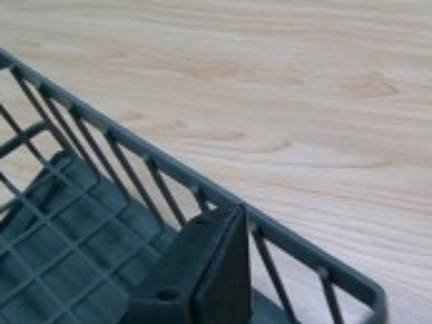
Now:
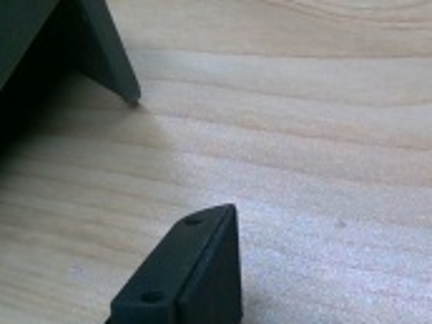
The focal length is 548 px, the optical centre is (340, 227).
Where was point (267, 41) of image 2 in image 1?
out of view
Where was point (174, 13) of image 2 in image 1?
out of view
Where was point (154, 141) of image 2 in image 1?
out of view
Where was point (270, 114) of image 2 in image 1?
out of view
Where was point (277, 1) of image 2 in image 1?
out of view
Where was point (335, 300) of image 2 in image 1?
out of view
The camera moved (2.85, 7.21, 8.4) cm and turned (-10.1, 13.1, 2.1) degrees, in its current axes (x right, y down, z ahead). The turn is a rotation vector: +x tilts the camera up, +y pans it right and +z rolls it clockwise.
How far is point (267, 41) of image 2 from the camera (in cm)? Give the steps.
Match in image 1: out of view, so can't triangulate
Depth by eye ≈ 14.4 cm
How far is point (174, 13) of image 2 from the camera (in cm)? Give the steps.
Match in image 1: out of view, so can't triangulate
Depth by eye ≈ 14.9 cm
